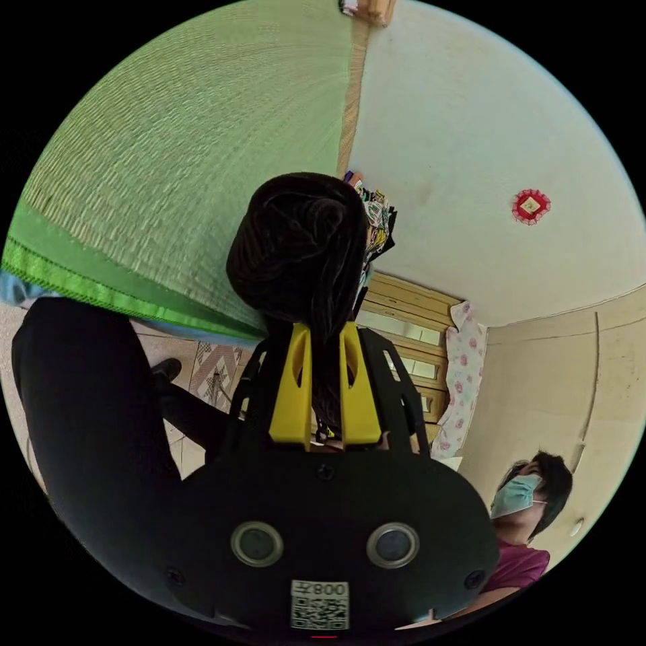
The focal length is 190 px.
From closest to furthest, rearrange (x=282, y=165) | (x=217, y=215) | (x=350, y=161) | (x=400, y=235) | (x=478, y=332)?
(x=217, y=215) → (x=282, y=165) → (x=350, y=161) → (x=400, y=235) → (x=478, y=332)

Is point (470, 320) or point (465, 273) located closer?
point (465, 273)

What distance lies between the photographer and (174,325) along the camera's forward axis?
163 mm

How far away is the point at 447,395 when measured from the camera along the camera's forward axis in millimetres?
2022

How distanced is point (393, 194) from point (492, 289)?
1.636 meters

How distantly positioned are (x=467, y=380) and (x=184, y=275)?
8.983 feet

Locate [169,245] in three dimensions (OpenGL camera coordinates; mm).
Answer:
(-140, 75, -124)

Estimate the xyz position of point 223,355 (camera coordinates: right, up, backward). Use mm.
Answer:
(-853, -216, -1429)

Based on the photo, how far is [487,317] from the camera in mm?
2282

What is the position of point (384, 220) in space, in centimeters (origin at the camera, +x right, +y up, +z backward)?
(34.8, 64.7, -98.6)

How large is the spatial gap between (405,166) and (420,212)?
42.2 centimetres

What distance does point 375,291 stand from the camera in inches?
90.48

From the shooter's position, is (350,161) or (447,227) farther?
(447,227)

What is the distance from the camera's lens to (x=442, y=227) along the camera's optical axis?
1231 mm

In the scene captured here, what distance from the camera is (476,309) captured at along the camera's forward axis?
2231mm

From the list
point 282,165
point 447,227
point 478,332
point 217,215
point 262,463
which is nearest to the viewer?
point 262,463

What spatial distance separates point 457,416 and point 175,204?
9.121 ft

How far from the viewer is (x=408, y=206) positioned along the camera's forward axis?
1.182 metres

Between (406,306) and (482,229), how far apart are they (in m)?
1.313

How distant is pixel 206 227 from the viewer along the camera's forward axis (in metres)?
0.168

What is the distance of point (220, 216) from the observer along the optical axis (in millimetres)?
183

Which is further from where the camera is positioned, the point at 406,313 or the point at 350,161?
the point at 406,313

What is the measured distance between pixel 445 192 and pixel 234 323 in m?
1.455
